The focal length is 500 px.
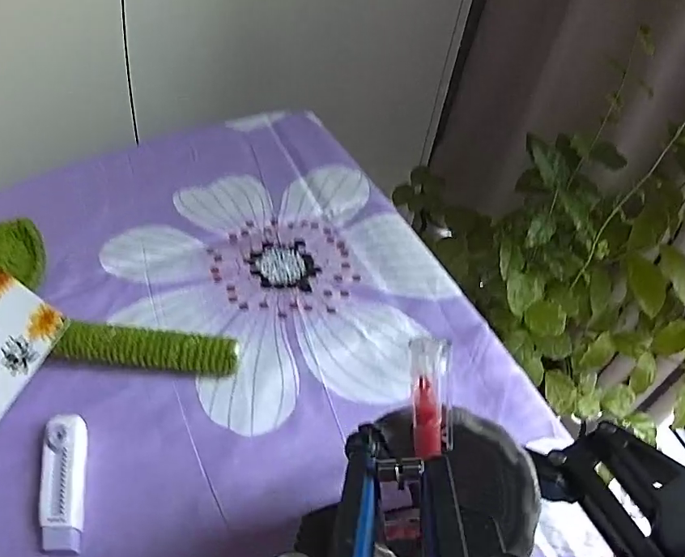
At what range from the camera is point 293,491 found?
0.247 metres

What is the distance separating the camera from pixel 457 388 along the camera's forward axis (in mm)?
300

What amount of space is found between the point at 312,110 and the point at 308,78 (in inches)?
2.45

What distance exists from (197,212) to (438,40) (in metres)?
0.596

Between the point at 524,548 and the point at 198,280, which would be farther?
the point at 198,280

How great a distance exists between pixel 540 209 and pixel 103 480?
509 mm

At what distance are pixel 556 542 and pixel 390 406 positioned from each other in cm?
12.8

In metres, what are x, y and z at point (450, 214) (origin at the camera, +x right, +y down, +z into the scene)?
(0.153, -0.093, 0.698)

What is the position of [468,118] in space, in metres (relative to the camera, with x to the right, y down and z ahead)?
(0.238, -0.319, 0.924)

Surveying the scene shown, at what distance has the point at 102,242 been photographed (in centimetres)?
36.1

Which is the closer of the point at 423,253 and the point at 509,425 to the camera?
the point at 509,425

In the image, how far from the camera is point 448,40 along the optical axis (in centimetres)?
78.8

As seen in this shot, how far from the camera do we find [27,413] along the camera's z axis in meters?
0.258

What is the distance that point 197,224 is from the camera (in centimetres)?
38.1

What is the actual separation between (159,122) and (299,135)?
300 mm

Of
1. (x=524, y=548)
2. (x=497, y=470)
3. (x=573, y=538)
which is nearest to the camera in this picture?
(x=524, y=548)

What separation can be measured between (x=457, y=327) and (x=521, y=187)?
0.304 metres

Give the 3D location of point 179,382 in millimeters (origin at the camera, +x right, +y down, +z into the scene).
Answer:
(-100, 60, 286)

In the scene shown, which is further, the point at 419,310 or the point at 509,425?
the point at 419,310

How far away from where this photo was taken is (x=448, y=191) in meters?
1.052

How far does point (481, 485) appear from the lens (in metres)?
0.167

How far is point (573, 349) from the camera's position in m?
0.600

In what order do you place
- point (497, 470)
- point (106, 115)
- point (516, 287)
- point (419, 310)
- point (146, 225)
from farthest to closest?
point (106, 115) → point (516, 287) → point (146, 225) → point (419, 310) → point (497, 470)
